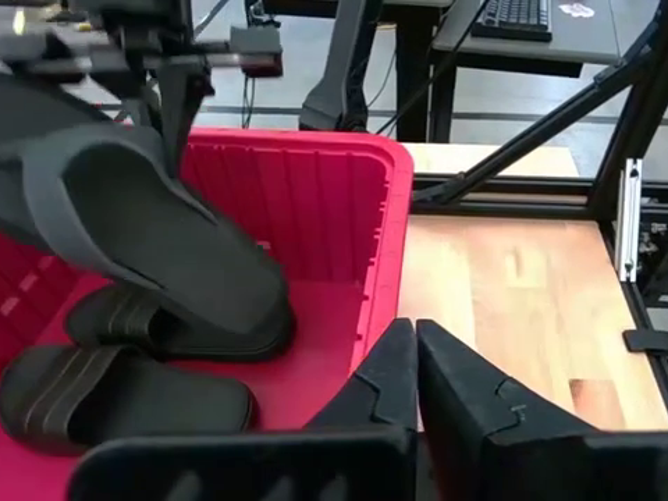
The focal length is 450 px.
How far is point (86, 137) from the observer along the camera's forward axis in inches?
11.89

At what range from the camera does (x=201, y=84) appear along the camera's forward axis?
332 millimetres

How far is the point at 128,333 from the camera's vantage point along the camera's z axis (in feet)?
1.58

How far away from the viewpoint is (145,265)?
0.35 m

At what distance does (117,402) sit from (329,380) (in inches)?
8.10

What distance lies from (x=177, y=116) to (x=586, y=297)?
0.49 m

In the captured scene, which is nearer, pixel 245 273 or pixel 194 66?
pixel 194 66

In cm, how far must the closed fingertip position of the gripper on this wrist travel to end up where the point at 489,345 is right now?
42.4

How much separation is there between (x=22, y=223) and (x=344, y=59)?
37.5 centimetres

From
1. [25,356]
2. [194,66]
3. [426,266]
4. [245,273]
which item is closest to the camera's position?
[194,66]

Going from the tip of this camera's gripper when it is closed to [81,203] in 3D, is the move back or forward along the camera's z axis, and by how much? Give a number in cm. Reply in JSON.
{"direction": "forward", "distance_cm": 19.9}

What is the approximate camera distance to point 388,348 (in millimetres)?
85

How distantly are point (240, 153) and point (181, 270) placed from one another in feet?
0.49

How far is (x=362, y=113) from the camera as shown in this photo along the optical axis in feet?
1.93

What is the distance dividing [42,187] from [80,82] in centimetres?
9.3

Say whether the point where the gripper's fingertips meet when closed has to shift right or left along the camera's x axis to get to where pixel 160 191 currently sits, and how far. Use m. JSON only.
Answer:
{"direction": "left", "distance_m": 0.146}

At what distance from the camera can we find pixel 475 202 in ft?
2.08

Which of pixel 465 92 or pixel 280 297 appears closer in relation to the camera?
pixel 280 297

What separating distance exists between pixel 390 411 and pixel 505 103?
2785 mm

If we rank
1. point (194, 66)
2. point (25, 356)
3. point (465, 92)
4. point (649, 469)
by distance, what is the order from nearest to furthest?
point (649, 469)
point (194, 66)
point (25, 356)
point (465, 92)

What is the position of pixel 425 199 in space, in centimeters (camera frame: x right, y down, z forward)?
(13.2, -7.3, 64.0)

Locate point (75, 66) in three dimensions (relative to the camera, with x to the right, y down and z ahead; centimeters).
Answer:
(-17.8, -12.8, 32.8)

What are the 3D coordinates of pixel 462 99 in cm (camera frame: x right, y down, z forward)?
(75.3, -88.1, 257.7)

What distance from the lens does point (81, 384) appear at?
43.0 cm

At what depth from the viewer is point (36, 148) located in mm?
303

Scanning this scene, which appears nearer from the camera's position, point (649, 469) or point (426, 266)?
point (649, 469)

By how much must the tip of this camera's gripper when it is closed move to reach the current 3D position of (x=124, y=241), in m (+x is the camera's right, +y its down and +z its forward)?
(-0.169, -0.027, 0.228)
